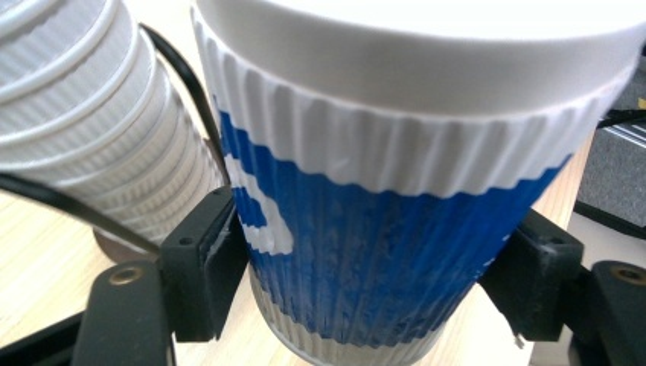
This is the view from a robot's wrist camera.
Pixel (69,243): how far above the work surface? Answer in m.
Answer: approx. 0.000 m
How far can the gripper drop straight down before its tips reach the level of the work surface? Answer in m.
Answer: approx. 0.133 m
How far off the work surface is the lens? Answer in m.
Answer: approx. 0.237 m
